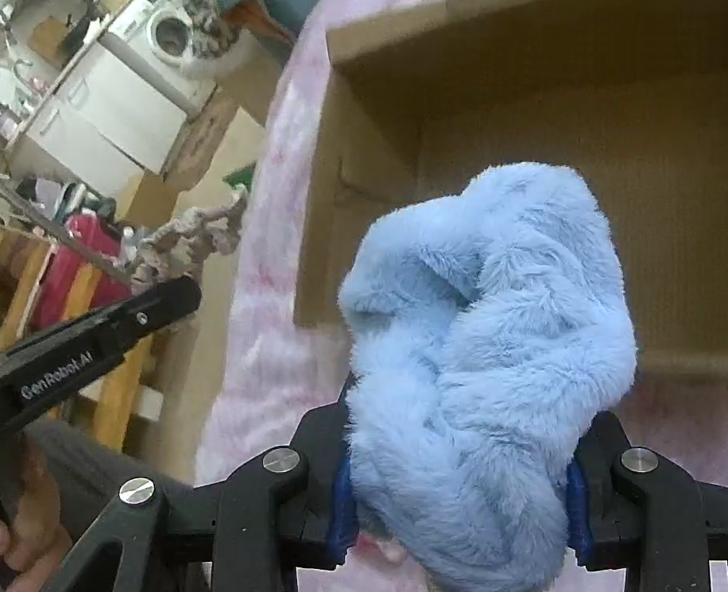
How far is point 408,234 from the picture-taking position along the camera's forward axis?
0.336 ft

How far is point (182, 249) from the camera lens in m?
0.230

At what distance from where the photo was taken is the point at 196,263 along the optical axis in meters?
0.232

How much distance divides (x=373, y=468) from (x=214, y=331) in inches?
59.00

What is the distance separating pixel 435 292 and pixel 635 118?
243 millimetres

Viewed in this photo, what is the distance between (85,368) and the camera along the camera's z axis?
0.154m

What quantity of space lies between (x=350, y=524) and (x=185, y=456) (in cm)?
145.7

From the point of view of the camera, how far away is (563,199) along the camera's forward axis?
9.2 cm

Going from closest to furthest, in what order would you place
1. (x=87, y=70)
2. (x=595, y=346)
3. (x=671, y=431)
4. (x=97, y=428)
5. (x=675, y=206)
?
1. (x=595, y=346)
2. (x=671, y=431)
3. (x=675, y=206)
4. (x=97, y=428)
5. (x=87, y=70)

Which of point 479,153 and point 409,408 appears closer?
point 409,408

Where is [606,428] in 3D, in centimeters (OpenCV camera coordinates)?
(4.5, 2.6, 8.3)

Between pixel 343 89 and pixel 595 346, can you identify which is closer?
pixel 595 346

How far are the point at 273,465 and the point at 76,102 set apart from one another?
275.9 centimetres

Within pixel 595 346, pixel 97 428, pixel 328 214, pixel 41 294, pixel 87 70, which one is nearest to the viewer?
pixel 595 346

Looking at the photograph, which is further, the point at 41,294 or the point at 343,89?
the point at 41,294

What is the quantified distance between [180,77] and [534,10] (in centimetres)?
297.0

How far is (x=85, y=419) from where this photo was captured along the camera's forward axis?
1495 millimetres

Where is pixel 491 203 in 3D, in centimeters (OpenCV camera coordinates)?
(2.6, -1.9, 9.7)

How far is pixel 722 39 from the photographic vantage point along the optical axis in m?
0.186

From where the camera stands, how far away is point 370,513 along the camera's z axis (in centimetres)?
8.5

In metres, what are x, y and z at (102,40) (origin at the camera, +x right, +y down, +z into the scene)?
(-1.584, -1.367, 2.239)

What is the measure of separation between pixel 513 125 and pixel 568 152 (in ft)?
0.165

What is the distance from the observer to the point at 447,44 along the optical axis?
266 millimetres
